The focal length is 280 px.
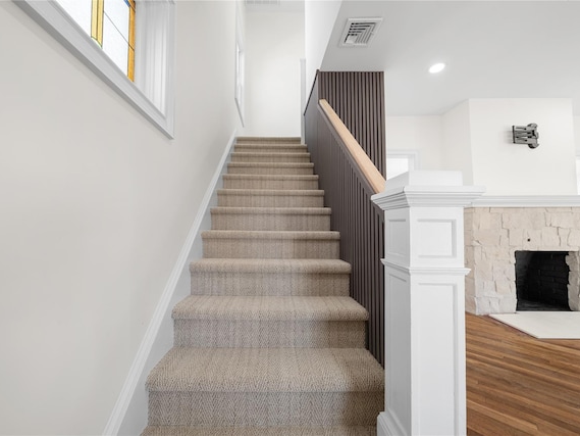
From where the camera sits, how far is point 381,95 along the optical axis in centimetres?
268

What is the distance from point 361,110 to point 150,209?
216cm

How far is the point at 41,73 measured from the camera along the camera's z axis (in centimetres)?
60

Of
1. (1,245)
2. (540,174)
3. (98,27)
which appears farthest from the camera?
(540,174)

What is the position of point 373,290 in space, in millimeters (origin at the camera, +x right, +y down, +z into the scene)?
(364, 318, 1260)

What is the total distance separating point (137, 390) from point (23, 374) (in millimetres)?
486

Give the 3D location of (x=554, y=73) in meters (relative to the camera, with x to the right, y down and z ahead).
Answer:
(2.69, -1.48, 3.03)

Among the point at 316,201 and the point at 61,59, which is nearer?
the point at 61,59

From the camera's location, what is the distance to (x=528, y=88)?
11.2 feet

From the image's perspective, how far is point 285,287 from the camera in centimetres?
161

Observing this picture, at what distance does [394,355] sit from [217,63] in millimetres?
2698

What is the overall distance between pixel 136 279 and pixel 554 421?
74.2 inches

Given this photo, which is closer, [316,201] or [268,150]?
[316,201]

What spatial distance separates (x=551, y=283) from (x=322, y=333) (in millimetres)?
3757

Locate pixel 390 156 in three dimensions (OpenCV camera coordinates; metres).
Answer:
(1.50, -0.91, 4.30)

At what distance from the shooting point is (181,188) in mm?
1570

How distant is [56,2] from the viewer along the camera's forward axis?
62cm

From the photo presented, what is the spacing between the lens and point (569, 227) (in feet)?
10.7

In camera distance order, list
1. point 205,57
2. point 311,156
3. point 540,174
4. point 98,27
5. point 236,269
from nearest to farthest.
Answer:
point 98,27 < point 236,269 < point 205,57 < point 311,156 < point 540,174

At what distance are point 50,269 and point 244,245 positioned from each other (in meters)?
1.24

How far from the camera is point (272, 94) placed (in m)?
5.10

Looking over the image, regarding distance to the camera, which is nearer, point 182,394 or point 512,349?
point 182,394

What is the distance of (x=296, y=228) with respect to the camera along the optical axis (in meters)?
2.13
